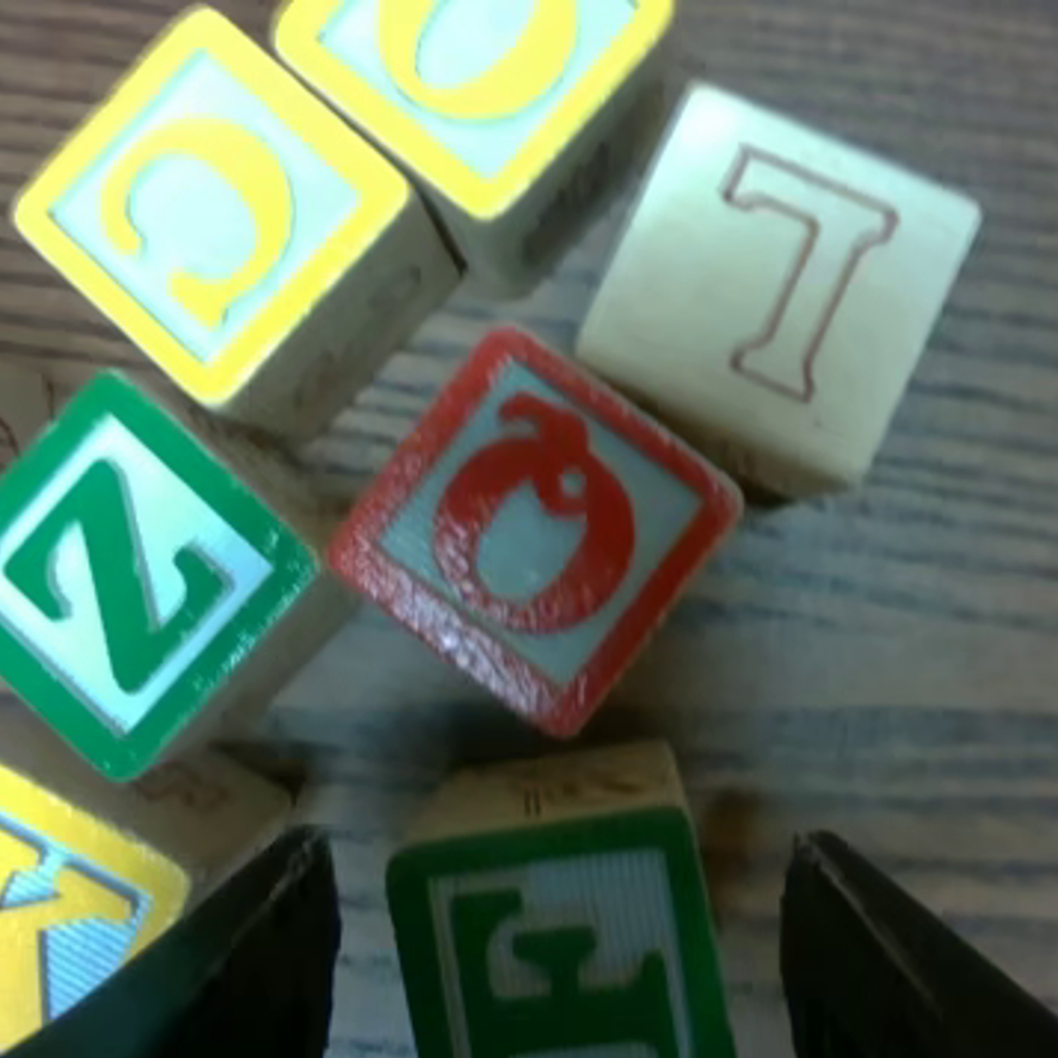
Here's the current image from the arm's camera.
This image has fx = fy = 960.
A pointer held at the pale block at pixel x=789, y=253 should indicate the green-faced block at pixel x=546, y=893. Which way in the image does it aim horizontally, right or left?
left

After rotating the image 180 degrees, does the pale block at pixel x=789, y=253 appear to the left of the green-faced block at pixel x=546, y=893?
yes

